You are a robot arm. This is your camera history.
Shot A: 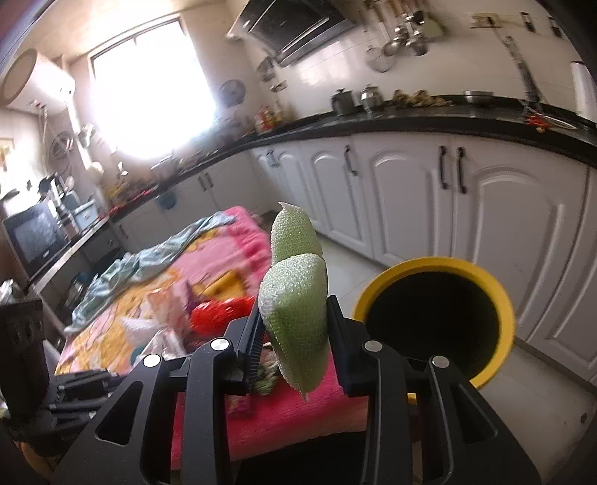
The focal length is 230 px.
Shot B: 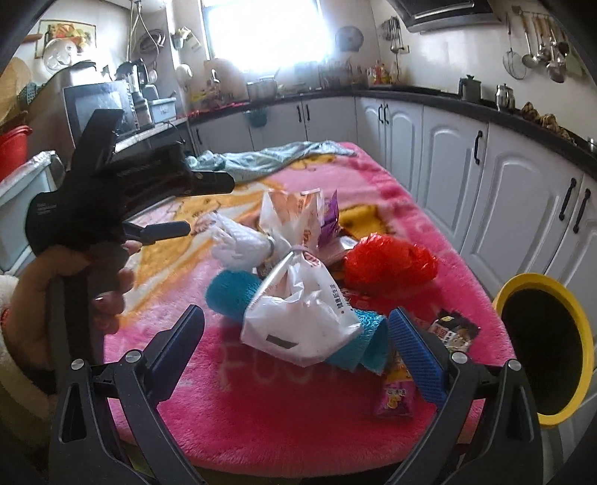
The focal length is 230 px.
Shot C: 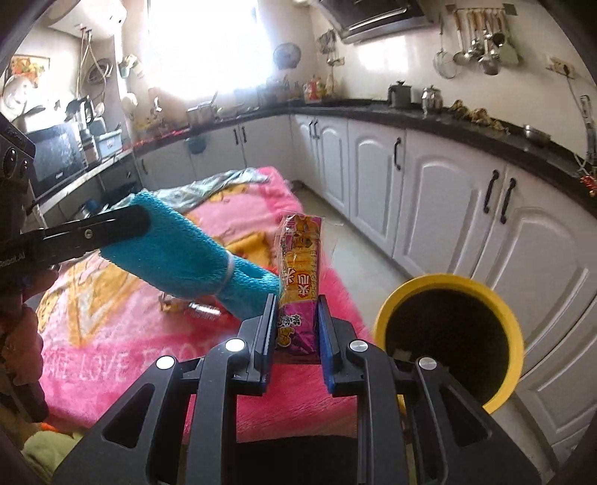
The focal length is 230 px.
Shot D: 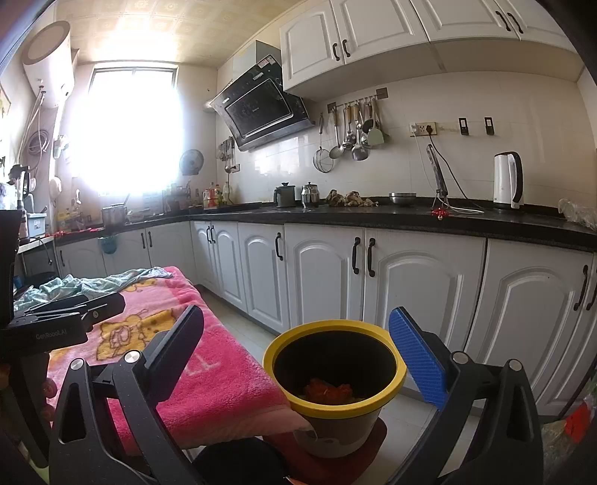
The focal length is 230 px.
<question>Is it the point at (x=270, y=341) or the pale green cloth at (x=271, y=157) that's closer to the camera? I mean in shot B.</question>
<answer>The point at (x=270, y=341)</answer>
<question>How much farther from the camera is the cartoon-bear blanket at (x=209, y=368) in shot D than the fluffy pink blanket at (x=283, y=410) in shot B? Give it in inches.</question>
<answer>5.7in</answer>
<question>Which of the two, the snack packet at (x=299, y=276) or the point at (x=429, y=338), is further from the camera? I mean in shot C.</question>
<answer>The point at (x=429, y=338)</answer>
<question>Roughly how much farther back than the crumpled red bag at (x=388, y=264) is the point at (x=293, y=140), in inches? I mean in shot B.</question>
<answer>Approximately 56.0in</answer>
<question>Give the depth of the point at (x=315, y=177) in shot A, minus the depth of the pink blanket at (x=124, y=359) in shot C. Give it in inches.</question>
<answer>35.9in</answer>
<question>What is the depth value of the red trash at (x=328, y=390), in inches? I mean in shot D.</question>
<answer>Approximately 17.8in</answer>
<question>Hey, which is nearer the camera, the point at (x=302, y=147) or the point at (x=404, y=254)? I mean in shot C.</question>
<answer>The point at (x=404, y=254)</answer>
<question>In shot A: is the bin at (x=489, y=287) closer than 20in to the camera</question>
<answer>Yes</answer>
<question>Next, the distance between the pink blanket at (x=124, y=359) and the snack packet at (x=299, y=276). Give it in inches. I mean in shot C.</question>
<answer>Approximately 12.2in</answer>
